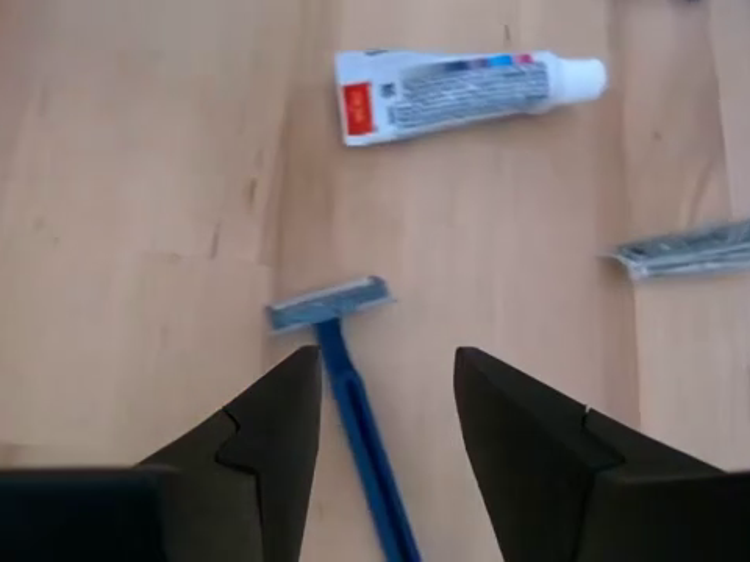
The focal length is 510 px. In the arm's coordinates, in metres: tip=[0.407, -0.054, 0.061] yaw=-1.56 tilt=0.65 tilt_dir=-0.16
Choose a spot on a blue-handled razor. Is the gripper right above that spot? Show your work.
Blue-handled razor: at (339, 353)
Where the gripper would land: (353, 396)
Gap right in the picture ≈ -0.005 m
Gap up in the picture ≈ 0.014 m
Picture right, in the arm's axes = (cos(yaw), sin(yaw)) = (cos(-1.56), sin(-1.56)) = (0.011, -1.000)
Picture up, in the arm's axes = (-sin(yaw), cos(yaw)) = (1.000, 0.011)
Move = gap right * picture right + gap up * picture up = -0.005 * (0.011, -1.000) + 0.014 * (1.000, 0.011) = (0.014, 0.005) m
Goal = tip + move = (0.407, -0.054) + (0.014, 0.005) = (0.421, -0.049) m
Distance to move = sqrt(0.014^2 + 0.005^2) = 0.015 m
Lined up (within 0.02 m)? 0.015 < 0.02, so yes
